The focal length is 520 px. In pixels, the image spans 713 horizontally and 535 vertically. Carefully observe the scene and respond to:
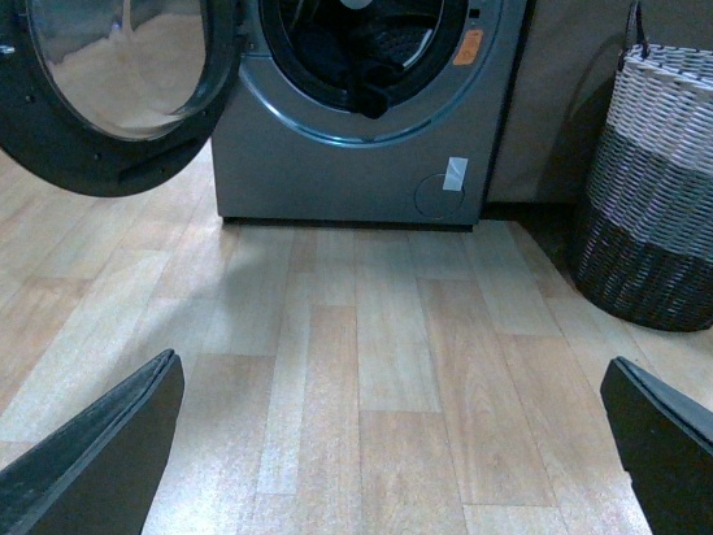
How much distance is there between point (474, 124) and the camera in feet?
3.50

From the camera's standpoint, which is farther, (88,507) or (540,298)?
(540,298)

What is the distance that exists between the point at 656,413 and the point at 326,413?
0.72 m

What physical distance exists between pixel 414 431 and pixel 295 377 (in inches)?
8.23

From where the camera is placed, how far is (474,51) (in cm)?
98.8

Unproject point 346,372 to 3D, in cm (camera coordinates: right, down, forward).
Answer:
(-1.8, 17.3, 85.5)

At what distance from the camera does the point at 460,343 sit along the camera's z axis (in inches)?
36.97

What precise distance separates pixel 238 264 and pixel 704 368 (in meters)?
0.89

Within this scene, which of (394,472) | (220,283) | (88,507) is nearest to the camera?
(88,507)

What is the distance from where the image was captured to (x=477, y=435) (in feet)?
2.50

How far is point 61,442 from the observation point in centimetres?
7.3

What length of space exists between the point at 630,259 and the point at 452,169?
39.3 centimetres

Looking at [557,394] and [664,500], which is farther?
[557,394]

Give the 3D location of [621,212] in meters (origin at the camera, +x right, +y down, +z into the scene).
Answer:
(0.481, -0.100, 0.955)

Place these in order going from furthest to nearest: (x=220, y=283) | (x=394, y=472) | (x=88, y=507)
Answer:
(x=220, y=283) > (x=394, y=472) > (x=88, y=507)

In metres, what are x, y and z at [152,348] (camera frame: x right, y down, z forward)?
(-0.340, 0.135, 0.850)

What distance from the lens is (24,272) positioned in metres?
1.00

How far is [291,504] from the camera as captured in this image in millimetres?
641

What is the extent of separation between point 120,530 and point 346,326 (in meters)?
0.88

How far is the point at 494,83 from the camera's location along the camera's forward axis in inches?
40.17

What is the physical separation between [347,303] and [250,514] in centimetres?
46.6

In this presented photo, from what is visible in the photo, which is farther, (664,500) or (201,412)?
(201,412)

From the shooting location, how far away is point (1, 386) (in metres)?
0.76
